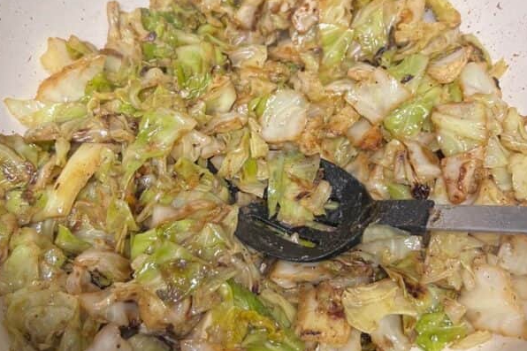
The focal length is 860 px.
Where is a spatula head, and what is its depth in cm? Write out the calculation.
Position in the image: (315, 234)
Edges: (244, 243), (373, 203)
Apparent size = √((373 - 244)² + (243 - 203)²) = 135 px
Physical size ≈ 5.9 cm
Depth = focal length · physical size / apparent size = 860 · 5.9 / 135 = 37.6 cm
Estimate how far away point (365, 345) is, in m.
0.36
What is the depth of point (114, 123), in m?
0.41
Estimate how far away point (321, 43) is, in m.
0.45
